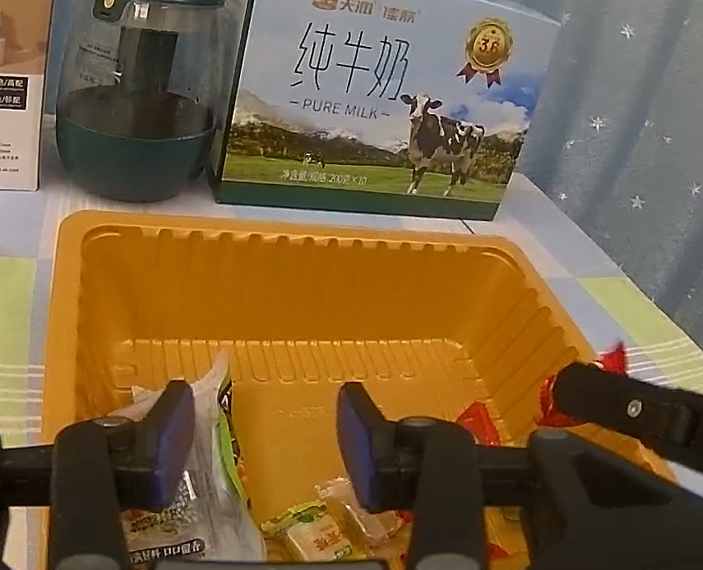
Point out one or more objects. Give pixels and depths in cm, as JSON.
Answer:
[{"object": "tray", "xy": [284, 251], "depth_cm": 32.8}]

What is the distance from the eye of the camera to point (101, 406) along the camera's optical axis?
250mm

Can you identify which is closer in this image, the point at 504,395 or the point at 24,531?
the point at 24,531

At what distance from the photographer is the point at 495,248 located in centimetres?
38.1

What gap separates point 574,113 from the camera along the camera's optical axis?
74.8 cm

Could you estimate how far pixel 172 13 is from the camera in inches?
14.82

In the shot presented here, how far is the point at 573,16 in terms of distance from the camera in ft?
2.255

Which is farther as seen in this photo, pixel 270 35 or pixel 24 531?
pixel 270 35

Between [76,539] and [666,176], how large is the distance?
906 mm

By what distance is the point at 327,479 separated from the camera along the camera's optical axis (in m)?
0.291

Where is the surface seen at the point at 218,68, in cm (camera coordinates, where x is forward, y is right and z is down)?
(42.6, -9.6, -16.0)

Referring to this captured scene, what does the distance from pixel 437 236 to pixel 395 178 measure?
17.1 centimetres

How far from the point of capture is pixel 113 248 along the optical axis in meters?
0.292

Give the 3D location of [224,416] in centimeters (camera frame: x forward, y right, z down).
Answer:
(26.7, -5.6, 5.9)

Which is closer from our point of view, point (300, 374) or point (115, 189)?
point (300, 374)

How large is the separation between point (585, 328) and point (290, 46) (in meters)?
0.321

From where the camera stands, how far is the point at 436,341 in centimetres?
39.6

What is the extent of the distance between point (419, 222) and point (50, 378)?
39.6cm
